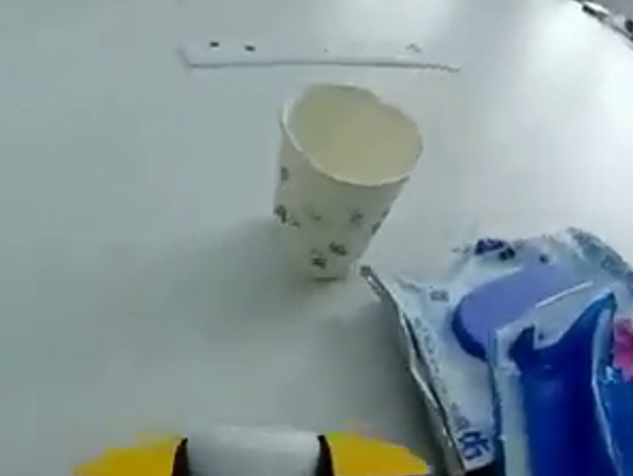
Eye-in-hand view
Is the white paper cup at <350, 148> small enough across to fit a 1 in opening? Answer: No
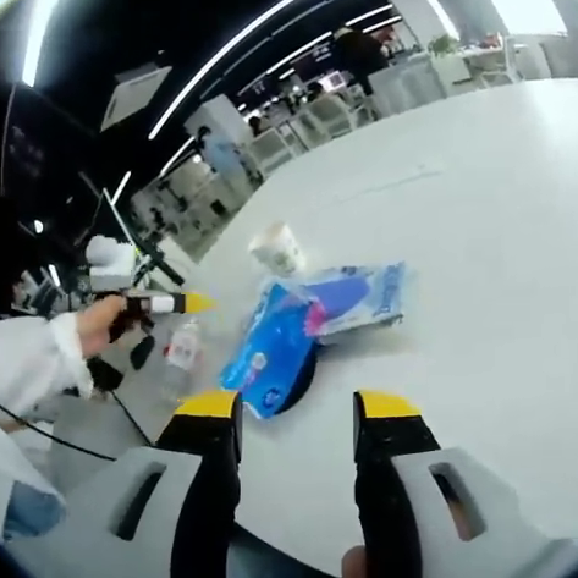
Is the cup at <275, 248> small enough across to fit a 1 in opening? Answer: No
